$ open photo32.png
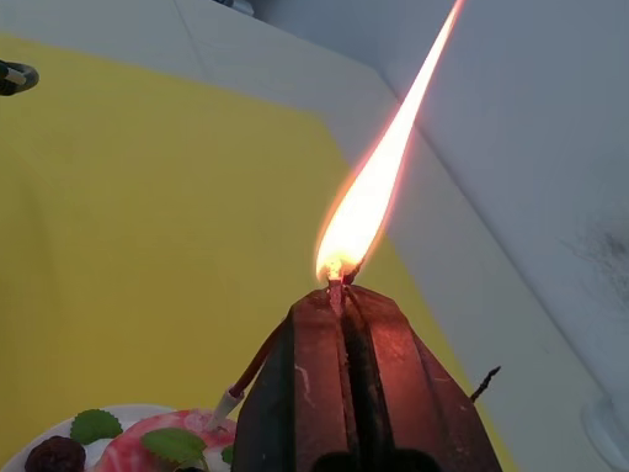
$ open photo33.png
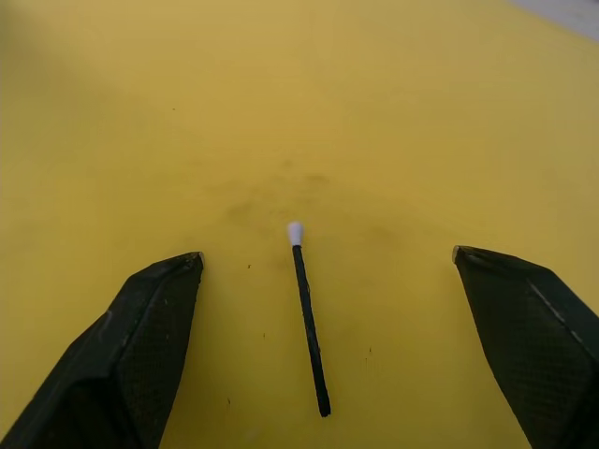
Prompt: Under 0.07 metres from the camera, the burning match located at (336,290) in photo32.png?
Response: No

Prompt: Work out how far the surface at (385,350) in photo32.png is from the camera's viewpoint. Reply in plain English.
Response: About 0.073 metres from the camera.

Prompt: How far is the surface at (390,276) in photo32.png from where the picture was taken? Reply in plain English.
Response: Somewhere near 0.412 metres.

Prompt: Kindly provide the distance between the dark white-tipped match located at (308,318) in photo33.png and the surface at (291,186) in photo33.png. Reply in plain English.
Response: That's roughly 0.046 metres.

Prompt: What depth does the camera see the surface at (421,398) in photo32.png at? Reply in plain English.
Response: It's roughly 0.067 metres from the lens.

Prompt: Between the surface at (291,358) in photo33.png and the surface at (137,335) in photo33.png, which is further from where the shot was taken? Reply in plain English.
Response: The surface at (291,358) in photo33.png sits farther back.

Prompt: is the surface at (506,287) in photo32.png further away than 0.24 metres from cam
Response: Yes

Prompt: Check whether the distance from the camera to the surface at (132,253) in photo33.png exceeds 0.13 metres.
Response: No

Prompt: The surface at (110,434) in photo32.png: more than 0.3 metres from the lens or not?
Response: No

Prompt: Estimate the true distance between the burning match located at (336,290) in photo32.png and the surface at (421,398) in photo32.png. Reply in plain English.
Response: About 0.031 metres apart.

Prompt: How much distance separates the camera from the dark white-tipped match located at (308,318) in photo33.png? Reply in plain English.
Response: It's 0.100 metres away.

